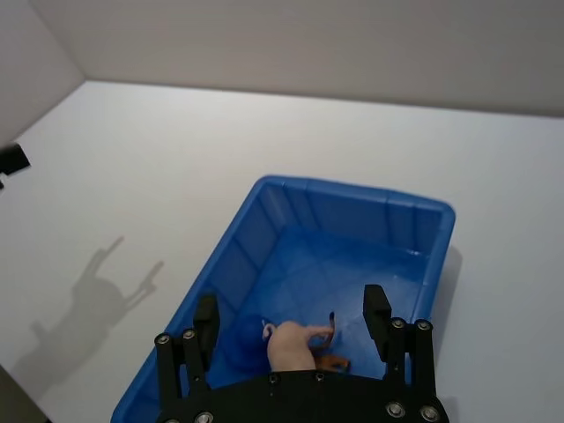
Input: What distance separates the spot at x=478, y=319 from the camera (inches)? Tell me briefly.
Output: I'd estimate 11 in.
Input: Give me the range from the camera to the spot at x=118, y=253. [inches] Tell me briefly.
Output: Depth: 18 in.
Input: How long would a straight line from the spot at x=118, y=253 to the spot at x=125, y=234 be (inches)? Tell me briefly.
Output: Best guess: 1 in.
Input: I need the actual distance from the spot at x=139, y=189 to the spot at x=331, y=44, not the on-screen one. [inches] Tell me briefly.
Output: Roughly 13 in.
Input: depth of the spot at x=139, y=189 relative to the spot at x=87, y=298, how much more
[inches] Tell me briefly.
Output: Estimated 4 in.
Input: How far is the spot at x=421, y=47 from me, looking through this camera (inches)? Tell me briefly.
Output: I'd say 15 in.
